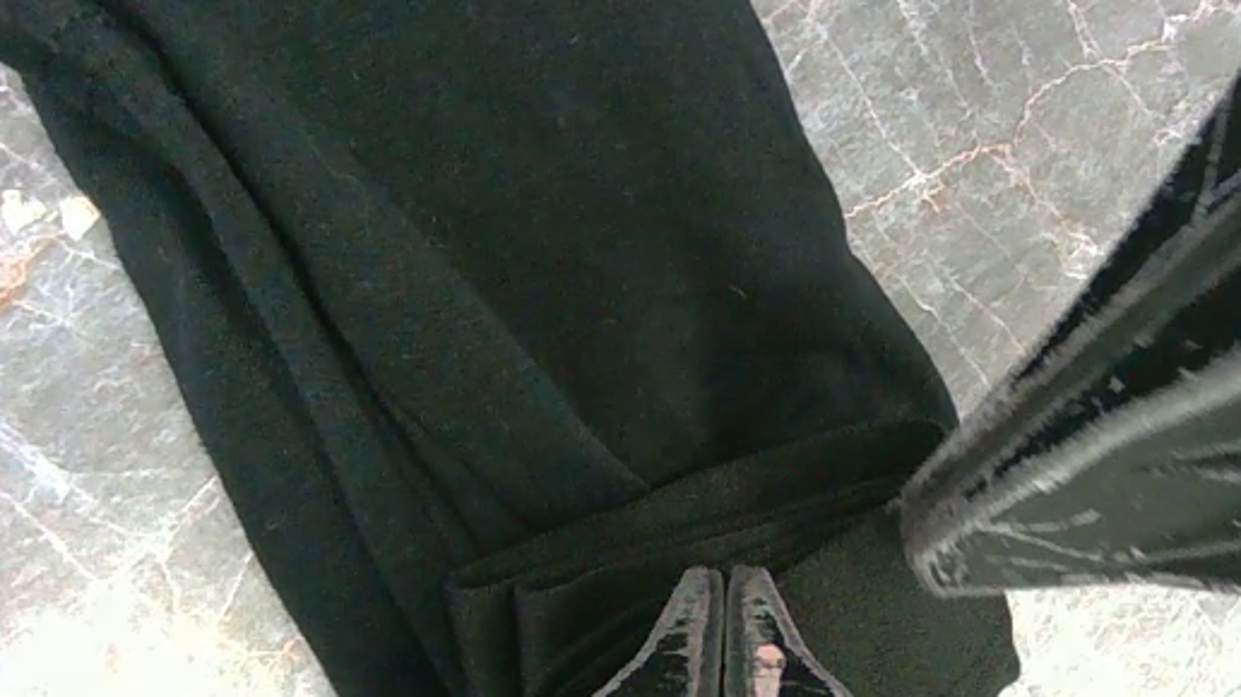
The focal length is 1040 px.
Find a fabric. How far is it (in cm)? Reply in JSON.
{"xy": [549, 364], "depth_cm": 15.8}
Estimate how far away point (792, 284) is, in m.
0.17
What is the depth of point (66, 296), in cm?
14.1
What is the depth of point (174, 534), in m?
0.14
